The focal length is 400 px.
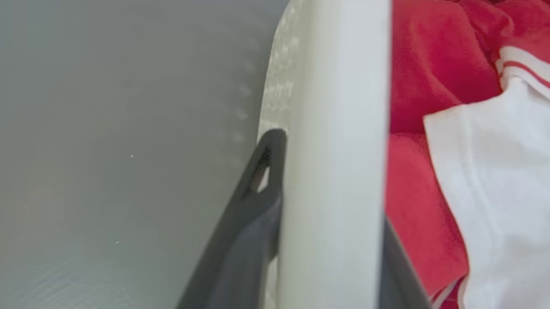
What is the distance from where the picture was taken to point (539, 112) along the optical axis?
0.435 feet

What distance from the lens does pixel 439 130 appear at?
0.442 ft

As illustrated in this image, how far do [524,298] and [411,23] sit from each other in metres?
0.117

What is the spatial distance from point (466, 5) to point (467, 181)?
0.225 ft

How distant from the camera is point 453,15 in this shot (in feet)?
0.456

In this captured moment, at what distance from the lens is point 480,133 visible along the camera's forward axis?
0.132 m

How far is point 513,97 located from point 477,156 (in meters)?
0.023

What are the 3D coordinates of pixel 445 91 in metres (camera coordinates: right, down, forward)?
(0.060, -0.022, 0.136)

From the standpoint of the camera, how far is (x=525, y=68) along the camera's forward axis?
5.21 inches

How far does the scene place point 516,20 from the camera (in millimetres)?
145

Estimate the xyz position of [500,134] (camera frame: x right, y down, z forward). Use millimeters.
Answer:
(76, -7, 132)

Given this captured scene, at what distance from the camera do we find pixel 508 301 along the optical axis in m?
0.159

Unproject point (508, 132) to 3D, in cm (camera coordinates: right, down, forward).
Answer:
(7.9, -0.7, 13.2)

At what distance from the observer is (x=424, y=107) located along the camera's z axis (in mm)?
140

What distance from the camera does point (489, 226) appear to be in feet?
0.470
